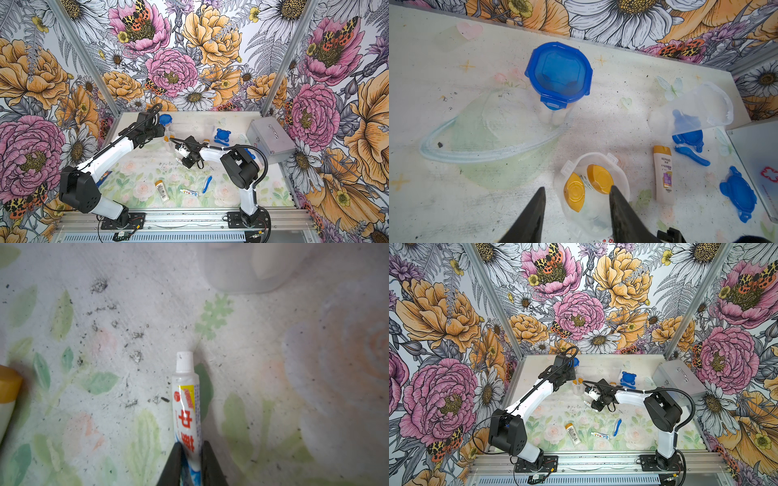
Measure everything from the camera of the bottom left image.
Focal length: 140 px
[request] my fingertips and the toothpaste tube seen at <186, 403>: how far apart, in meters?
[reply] Something like 0.033 m.
